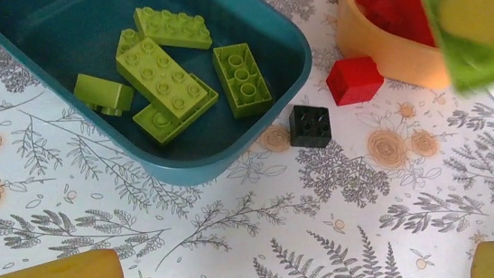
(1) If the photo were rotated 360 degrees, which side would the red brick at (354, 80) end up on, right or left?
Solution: Right
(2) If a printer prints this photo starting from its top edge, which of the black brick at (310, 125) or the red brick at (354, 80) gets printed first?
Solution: The red brick
